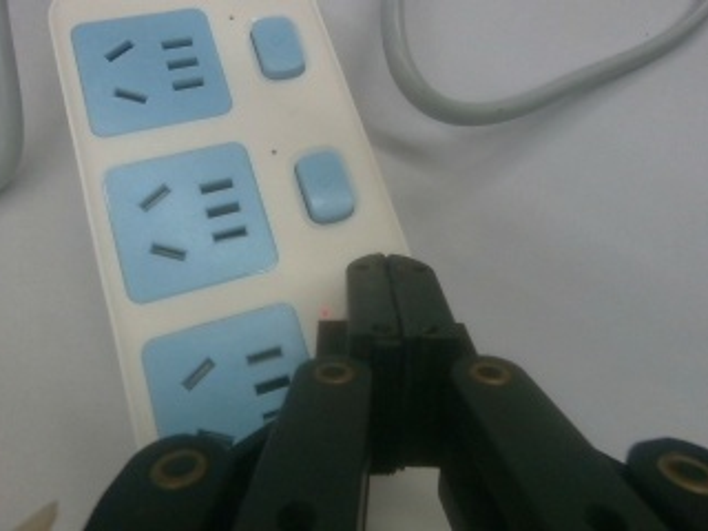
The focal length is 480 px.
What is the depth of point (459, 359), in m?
0.075
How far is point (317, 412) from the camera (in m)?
0.063
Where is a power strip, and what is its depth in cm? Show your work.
Pixel: (237, 195)
Opposite edges: (91, 233), (377, 171)
Size in pixels = √((377 - 91)² + (233 - 171)²) = 293 px
True size ≈ 6.8 cm
Distance = focal length × true size / size in pixels = 480 × 6.8 / 293 = 11.1 cm
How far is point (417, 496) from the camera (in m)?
0.105
